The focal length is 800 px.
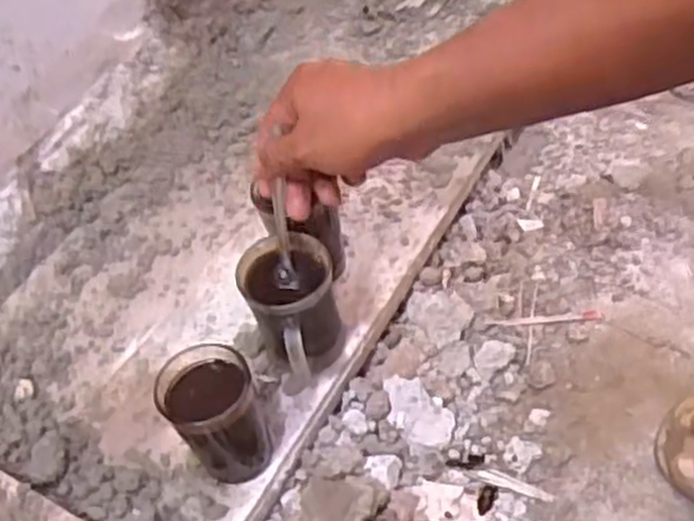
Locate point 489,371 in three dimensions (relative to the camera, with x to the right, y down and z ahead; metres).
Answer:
(0.118, 0.093, 0.656)

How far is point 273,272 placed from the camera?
590 millimetres

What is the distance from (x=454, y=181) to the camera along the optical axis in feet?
2.437

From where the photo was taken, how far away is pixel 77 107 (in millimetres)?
764

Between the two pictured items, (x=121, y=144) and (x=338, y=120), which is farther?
(x=121, y=144)

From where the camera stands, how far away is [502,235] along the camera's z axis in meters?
0.745

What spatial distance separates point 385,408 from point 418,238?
6.29 inches

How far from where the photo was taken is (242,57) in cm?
87.8

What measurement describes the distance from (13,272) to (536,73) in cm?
50.6

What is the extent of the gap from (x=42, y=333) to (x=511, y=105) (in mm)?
437

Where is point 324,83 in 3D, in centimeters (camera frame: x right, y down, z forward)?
(-1.3, -10.4, 50.2)

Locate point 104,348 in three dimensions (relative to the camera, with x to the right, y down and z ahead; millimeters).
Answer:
(-202, 75, 668)

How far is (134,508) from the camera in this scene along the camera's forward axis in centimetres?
56.3

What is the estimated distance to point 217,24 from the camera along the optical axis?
0.873 meters

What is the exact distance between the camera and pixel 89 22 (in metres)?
0.753

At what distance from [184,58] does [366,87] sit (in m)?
0.421

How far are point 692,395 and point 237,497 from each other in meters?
0.366

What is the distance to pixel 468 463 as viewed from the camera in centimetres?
61.8

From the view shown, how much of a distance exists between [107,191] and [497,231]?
365 millimetres
